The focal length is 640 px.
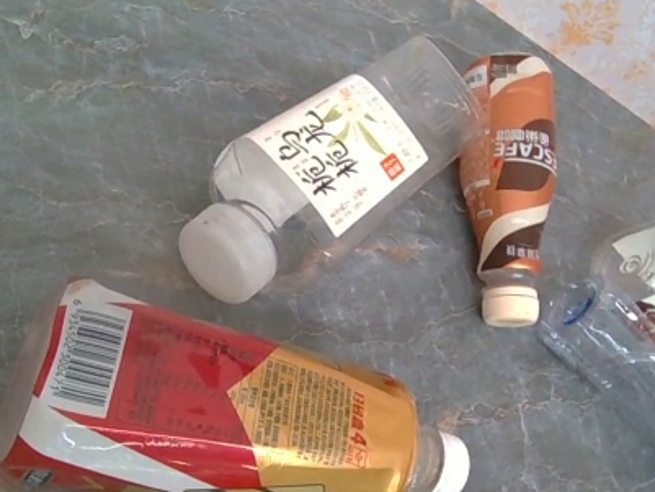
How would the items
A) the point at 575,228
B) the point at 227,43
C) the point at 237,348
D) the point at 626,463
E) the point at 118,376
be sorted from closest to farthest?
the point at 118,376, the point at 237,348, the point at 227,43, the point at 626,463, the point at 575,228

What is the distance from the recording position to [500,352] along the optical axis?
378mm

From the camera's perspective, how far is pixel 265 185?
277 mm

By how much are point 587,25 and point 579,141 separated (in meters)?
0.095

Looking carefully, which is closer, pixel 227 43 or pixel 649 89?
pixel 227 43

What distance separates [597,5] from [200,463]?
1.567 ft

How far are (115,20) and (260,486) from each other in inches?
9.13

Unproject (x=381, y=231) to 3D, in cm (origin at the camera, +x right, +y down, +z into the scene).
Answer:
(3.1, -0.8, 36.3)

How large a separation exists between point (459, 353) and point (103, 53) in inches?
9.39

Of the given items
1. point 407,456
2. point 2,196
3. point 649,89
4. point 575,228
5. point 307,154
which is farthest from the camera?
point 649,89

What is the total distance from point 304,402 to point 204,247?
0.265 feet

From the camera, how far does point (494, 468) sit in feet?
1.116

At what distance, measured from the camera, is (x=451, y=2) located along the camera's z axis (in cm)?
49.2

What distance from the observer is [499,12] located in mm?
526

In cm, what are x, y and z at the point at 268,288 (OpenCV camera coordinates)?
(-2.8, 2.1, 30.9)

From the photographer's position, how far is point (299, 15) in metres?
0.394

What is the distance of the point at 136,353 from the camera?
7.74 inches

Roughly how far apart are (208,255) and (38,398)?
100 mm

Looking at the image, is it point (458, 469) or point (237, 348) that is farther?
point (458, 469)

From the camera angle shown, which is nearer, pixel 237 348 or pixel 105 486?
pixel 105 486

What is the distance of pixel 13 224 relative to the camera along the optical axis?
0.848 ft

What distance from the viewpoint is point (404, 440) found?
9.35 inches

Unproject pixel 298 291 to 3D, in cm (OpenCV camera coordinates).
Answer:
(-1.4, 2.3, 31.8)
